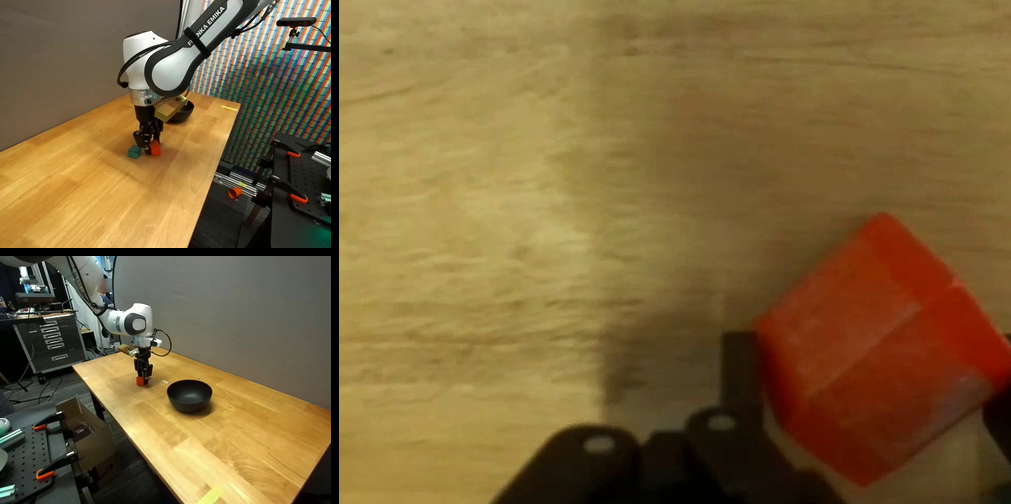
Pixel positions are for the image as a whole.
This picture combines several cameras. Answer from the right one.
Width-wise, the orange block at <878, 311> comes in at 1.7 in.
